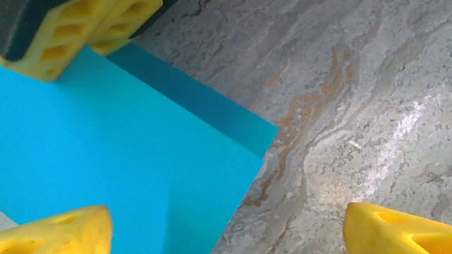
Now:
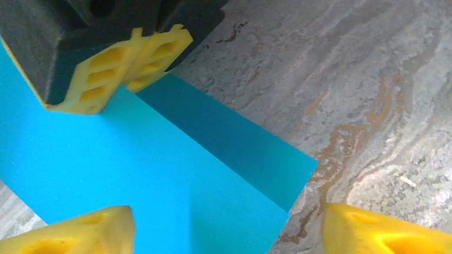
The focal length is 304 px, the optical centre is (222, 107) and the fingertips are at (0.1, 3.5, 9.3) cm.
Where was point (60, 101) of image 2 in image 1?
[20, 57]
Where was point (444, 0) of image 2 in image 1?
out of view
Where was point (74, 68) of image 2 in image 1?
[44, 15]
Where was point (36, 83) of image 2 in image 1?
out of view
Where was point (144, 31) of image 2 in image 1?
out of view
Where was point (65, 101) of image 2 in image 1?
[24, 58]
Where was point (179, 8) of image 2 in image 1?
out of view
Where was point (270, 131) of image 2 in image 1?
[235, 101]
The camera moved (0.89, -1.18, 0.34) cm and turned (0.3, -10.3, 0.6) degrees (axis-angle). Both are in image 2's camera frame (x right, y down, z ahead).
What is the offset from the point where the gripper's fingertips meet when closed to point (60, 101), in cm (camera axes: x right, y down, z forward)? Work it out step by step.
Same point in image 1: (20, 57)
Lens distortion: small
Corrected for the turn = (20, 57) rotated by (-0.3, 10.3, -0.6) degrees = (91, 65)
Shift in y = 65 - 101 = -36 px
Pixels from centre = 65 - 107 = -42 px
Depth = (focal length × move down - pixels from centre × move ahead) / shift = (304 × (-1.18) - (-42) × 0.34) / (-36) = (-358.72 - (-14.28)) / (-36) = -344.44 / (-36) = 9.6 cm
Right of the camera = (x - centre x) × depth / focal length = (60 - 222) × 9.6 / 304 = -5.1 cm
Down from the camera = (y - centre y) × depth / focal length = (101 - 107) × 9.6 / 304 = -0.2 cm
Offset = (right, down, depth) - fingertips = (-5.1, -0.2, 9.6) - (0.1, 3.5, 9.3) = (-5.2, -3.7, 0.3) cm
Is that point where the fingertips would close? no
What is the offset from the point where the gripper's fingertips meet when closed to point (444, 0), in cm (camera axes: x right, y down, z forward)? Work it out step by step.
Same point in image 1: out of view, so can't triangulate
Depth by eye ≈ 11.3 cm
Right of the camera ≈ 8.4 cm
Down from the camera ≈ -4.1 cm
Offset = (right, down, depth) - fingertips = (8.4, -4.1, 11.3) - (0.1, 3.5, 9.3) = (8.3, -7.6, 2.0) cm
Is that point where the fingertips would close? no
